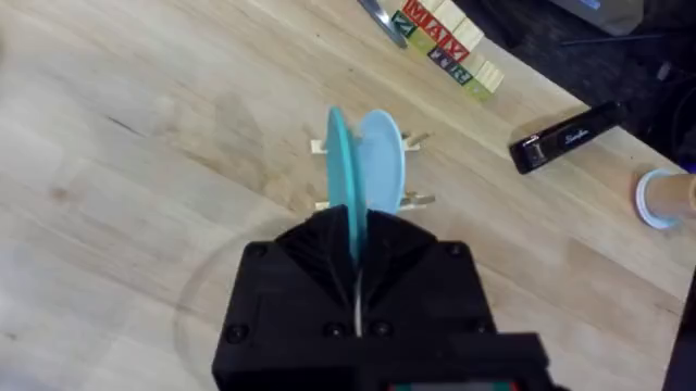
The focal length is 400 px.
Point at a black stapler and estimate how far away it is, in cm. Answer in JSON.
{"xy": [558, 138], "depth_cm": 45.4}
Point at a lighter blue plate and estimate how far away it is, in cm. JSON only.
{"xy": [382, 161], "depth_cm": 36.4}
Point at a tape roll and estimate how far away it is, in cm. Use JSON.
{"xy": [663, 200], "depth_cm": 51.8}
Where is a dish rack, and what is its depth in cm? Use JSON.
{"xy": [413, 200], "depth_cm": 43.7}
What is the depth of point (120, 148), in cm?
38.9
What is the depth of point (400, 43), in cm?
47.9
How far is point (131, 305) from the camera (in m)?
0.377
